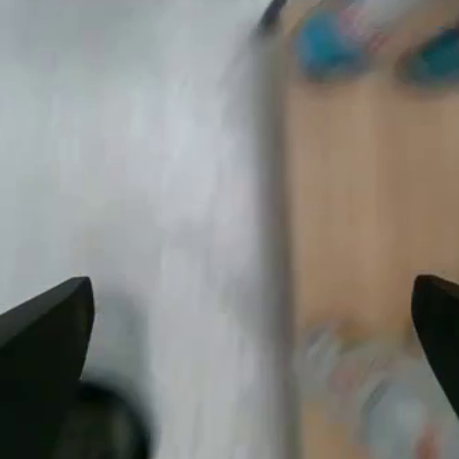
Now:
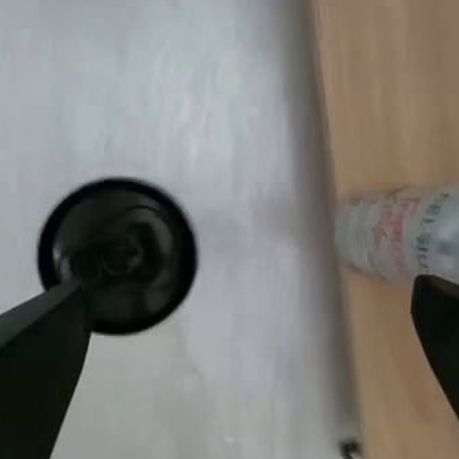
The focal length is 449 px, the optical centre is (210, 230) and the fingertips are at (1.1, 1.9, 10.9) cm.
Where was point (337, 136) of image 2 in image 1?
[303, 265]
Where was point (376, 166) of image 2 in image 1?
[338, 296]
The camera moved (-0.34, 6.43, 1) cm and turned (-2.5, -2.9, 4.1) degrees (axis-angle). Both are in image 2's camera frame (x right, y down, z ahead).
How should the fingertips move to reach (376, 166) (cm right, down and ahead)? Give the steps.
Match in image 1: (338, 296)
Lens distortion: small
Corrected for the turn = (338, 296) rotated by (2.5, 2.9, -4.1) degrees = (366, 267)
Shift in y = 267 - 166 = 101 px
Pixels from centre = 267 - 230 = 37 px
Depth = (focal length · move down - pixels from centre · move ahead) / shift = (449 · 6.43 - 37 · 1) / 101 = (2887.07 - 37) / 101 = 2850.07 / 101 = 28.2 cm
Right of the camera = (x - centre x) · depth / focal length = (376 - 210) · 28.2 / 449 = 10.4 cm
Down from the camera = (y - centre y) · depth / focal length = (166 - 230) · 28.2 / 449 = -4.0 cm
Offset = (right, down, depth) - fingertips = (10.4, -4.0, 28.2) - (1.1, 1.9, 10.9) = (9.3, -5.9, 17.3) cm
Would closing now pinch that exact spot? no
